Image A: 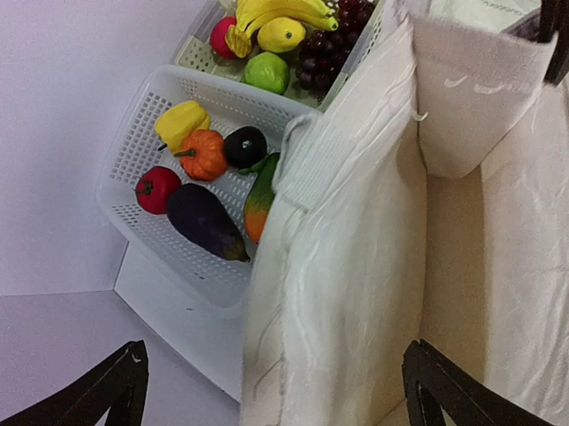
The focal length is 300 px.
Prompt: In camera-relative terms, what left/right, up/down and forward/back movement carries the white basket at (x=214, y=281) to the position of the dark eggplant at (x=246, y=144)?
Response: Right by 1.6 inches, up by 7.2 inches, forward by 0.6 inches

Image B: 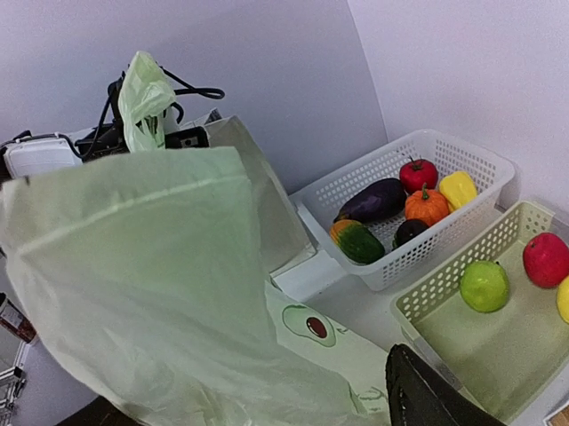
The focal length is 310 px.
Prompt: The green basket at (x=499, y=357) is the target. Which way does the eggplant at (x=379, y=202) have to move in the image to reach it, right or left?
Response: Right

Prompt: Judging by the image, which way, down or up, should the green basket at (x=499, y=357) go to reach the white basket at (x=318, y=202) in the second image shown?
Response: Up

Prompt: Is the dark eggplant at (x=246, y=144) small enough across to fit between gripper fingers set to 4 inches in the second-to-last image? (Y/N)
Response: Y

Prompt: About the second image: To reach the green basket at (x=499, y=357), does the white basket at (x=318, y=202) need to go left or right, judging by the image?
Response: Right

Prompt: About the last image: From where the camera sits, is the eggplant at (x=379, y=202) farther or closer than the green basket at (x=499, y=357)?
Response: Farther

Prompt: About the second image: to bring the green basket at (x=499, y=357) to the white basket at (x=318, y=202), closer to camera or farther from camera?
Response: Farther

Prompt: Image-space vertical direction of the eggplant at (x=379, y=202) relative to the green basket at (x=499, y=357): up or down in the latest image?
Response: Up

